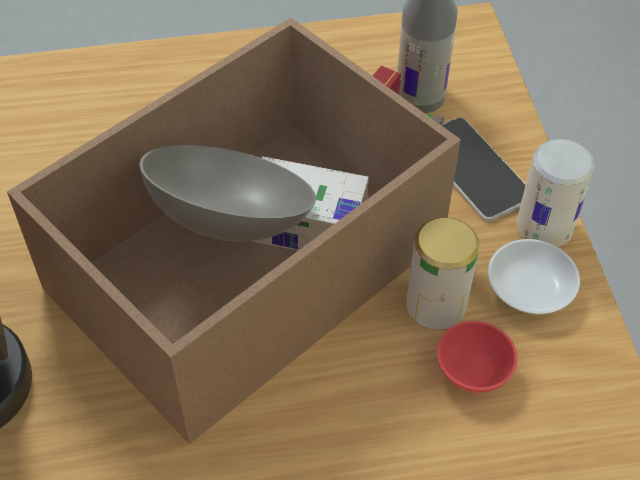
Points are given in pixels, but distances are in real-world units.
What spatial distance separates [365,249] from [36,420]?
380 mm

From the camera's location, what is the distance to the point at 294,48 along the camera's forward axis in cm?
118.2

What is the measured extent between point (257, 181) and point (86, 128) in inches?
11.07

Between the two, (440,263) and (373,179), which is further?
(373,179)

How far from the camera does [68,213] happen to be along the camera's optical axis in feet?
3.547

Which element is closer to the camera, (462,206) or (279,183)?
(279,183)

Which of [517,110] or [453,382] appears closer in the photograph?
[453,382]

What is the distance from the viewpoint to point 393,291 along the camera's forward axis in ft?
3.756

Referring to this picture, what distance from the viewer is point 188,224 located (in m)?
1.010

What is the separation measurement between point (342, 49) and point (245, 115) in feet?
0.799

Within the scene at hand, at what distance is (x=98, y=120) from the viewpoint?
1.302 m

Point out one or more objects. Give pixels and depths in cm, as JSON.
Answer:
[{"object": "can", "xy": [555, 191], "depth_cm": 109.8}]

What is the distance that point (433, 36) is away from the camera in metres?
1.209

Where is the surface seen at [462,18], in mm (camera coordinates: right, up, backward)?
(199, 309, -1425)

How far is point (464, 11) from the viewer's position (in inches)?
56.45

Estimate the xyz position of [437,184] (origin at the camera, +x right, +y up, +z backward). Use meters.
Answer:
(0.124, 0.059, -1.081)

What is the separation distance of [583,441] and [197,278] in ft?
1.479

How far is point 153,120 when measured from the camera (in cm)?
108.9
